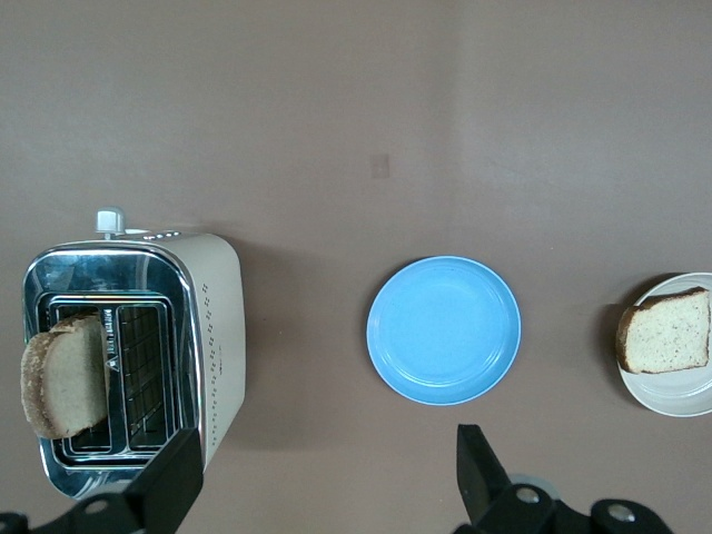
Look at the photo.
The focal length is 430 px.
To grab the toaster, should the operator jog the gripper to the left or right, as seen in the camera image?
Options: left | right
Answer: left
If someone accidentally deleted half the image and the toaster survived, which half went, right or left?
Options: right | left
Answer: right
